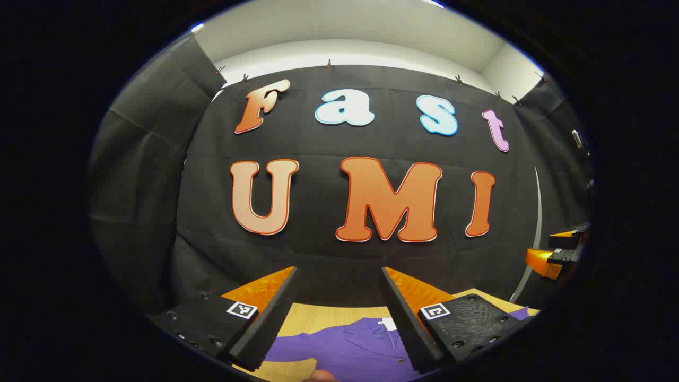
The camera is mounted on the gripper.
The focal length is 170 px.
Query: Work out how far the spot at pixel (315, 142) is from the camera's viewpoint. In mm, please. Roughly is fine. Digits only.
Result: 608
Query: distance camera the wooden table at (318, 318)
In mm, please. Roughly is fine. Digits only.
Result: 513
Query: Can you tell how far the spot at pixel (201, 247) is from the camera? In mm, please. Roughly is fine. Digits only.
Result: 596
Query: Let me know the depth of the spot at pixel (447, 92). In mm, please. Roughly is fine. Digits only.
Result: 588
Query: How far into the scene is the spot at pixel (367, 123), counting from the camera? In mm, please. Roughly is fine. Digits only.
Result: 600
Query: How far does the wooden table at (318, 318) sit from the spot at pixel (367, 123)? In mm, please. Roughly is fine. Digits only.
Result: 908
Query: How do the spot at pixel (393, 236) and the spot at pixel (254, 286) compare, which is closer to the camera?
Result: spot at pixel (254, 286)
